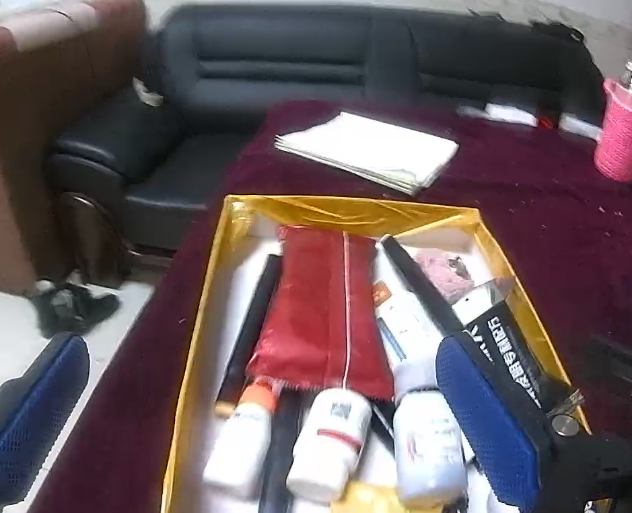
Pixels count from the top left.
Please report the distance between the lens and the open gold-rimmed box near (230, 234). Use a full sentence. From where the picture was taken, the open gold-rimmed box near (230, 234) is about 30.3 centimeters away.
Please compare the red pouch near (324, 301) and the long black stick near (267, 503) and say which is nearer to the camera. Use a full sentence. Between the red pouch near (324, 301) and the long black stick near (267, 503), the one closer to the camera is the long black stick.
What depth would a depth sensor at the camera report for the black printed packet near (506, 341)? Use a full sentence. The depth of the black printed packet near (506, 341) is 21.9 centimeters.
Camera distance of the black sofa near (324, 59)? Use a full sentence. The camera is separated from the black sofa near (324, 59) by 132.4 centimeters.
